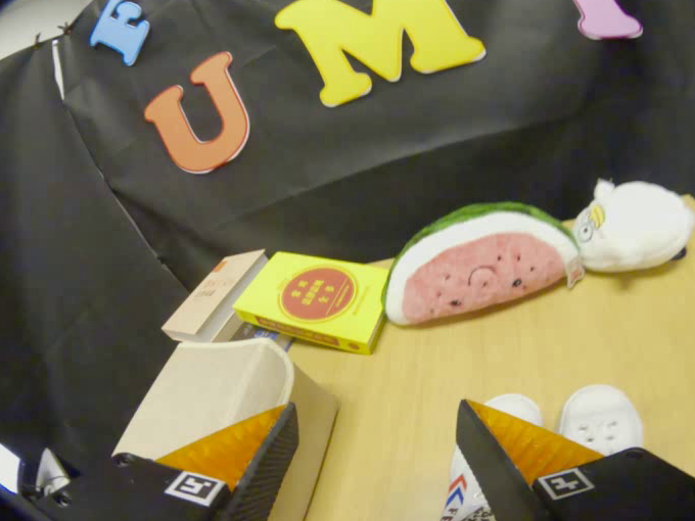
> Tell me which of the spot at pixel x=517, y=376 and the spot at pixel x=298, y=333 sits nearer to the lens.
The spot at pixel x=517, y=376.
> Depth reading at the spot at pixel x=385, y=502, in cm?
About 25.2 centimetres.
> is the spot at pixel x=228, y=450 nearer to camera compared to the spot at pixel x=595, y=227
Yes.
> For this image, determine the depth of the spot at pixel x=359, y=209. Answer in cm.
About 72.2 centimetres.
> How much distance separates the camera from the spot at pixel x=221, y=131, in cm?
About 68.5 centimetres.
